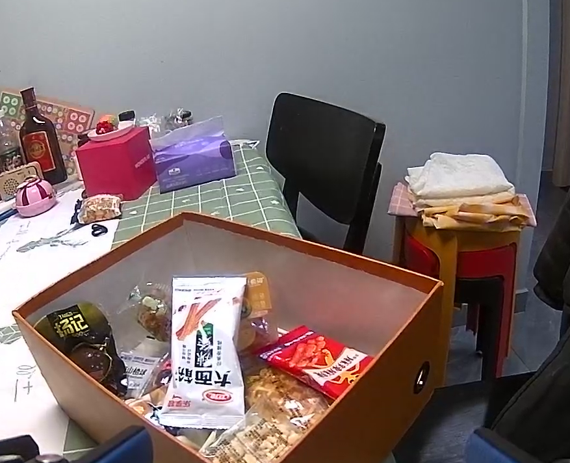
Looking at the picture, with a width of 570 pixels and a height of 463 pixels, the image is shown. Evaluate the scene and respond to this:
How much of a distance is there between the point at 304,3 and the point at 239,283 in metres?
0.923

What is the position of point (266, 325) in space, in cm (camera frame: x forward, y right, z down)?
(41.8, -1.6, 8.1)

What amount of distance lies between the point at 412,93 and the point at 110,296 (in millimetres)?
1034

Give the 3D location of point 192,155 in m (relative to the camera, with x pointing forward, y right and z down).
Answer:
(0.904, -0.173, -0.147)

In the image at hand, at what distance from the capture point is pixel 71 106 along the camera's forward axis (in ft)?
3.632

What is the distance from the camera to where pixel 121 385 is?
0.411 m

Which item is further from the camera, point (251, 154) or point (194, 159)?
point (251, 154)

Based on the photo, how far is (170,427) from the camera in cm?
32.9

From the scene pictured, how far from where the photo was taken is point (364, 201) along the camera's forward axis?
74.2cm

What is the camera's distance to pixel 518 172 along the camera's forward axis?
1391mm

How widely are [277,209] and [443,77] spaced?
74.6 cm

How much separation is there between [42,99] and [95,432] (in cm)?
98.8

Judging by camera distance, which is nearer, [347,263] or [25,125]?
[347,263]

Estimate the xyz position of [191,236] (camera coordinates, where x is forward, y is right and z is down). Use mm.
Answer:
(518, -100, 4)

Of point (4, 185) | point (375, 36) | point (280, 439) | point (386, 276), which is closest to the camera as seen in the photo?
point (280, 439)

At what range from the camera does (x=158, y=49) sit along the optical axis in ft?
3.589

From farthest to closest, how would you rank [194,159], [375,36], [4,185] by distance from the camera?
[375,36]
[4,185]
[194,159]

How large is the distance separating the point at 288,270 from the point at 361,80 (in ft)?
2.949

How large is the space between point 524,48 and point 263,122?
77.7 centimetres

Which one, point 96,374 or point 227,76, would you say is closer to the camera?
point 96,374

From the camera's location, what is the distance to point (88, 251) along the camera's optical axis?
732mm

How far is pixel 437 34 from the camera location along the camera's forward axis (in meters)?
1.183

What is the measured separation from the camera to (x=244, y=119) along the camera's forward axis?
120.1 cm
